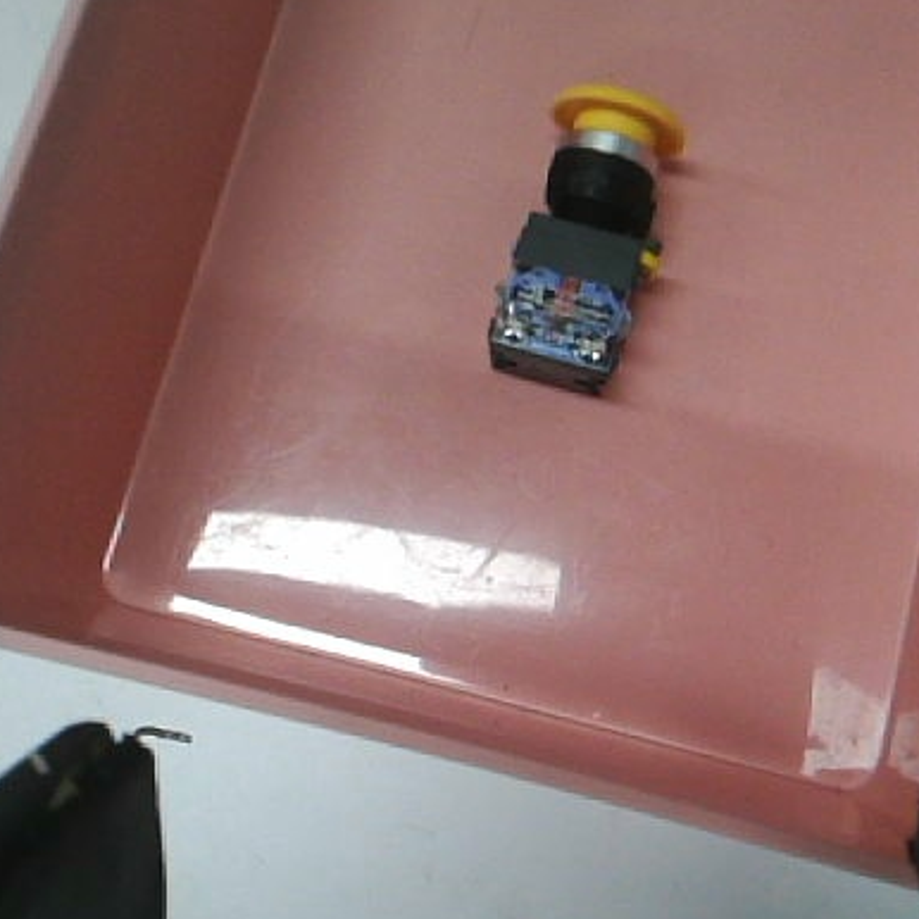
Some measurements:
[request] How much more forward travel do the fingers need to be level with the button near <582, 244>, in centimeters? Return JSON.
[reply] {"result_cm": 21.4}
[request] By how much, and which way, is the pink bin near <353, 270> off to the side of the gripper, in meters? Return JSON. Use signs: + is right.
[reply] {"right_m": -0.050}
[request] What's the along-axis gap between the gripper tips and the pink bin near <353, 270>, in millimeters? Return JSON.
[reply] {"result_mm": 240}
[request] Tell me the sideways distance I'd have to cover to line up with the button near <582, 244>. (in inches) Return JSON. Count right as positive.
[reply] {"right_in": 0.6}
